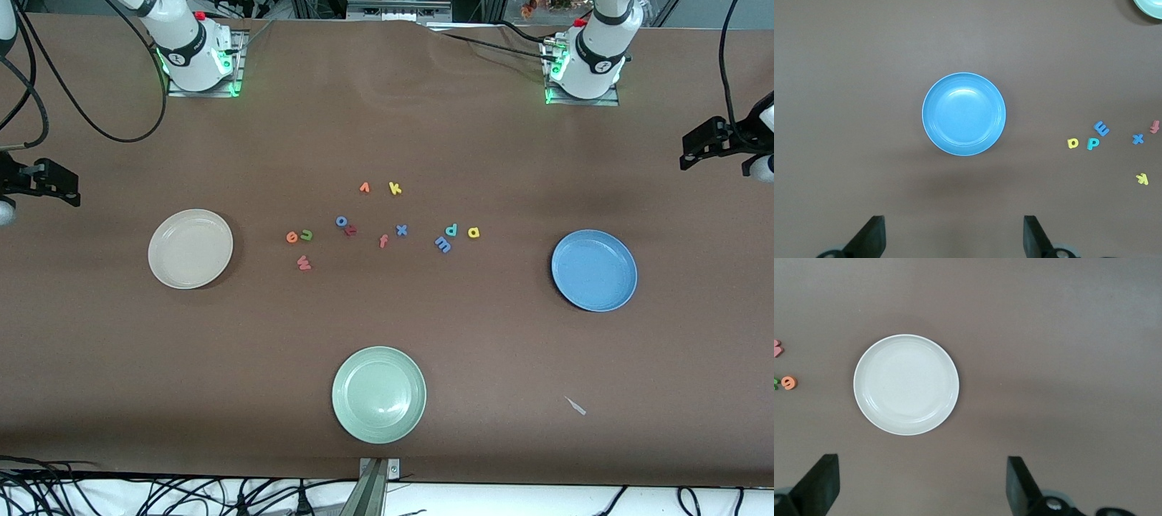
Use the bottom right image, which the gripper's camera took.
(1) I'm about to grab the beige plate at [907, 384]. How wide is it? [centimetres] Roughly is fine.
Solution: 20
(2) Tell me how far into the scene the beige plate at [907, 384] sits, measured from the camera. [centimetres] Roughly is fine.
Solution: 56
